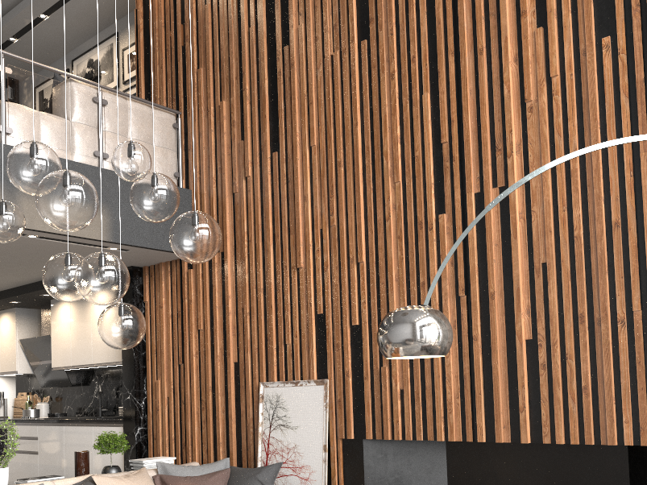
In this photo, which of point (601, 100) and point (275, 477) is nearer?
point (601, 100)

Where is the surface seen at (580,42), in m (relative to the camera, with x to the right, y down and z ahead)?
(1.50, -1.15, 4.43)

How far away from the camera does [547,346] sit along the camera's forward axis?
426cm

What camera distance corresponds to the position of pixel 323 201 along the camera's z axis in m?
5.54

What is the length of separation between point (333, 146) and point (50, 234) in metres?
2.29

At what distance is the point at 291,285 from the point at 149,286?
1.89 m

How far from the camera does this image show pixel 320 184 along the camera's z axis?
221 inches

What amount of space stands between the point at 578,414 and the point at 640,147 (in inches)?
60.2

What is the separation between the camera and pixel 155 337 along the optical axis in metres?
6.72

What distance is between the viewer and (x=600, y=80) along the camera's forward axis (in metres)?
4.33

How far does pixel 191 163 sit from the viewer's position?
6.64m

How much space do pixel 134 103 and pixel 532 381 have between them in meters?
4.17

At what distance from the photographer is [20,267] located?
6740 mm

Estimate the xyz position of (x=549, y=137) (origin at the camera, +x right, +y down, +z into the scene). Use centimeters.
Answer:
(136, -62, 447)

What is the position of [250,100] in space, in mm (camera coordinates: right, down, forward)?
(-628, -1189, 6255)

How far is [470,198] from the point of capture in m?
4.72

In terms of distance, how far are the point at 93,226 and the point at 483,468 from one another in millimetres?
3548

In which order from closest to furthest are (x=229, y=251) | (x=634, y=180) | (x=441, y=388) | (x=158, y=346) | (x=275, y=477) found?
1. (x=634, y=180)
2. (x=441, y=388)
3. (x=275, y=477)
4. (x=229, y=251)
5. (x=158, y=346)

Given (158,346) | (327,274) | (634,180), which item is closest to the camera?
(634,180)

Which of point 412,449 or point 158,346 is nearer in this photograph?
point 412,449

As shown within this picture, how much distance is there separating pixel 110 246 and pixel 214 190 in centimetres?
105

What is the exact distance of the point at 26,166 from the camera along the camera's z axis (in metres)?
2.89

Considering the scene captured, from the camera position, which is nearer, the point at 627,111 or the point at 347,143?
the point at 627,111
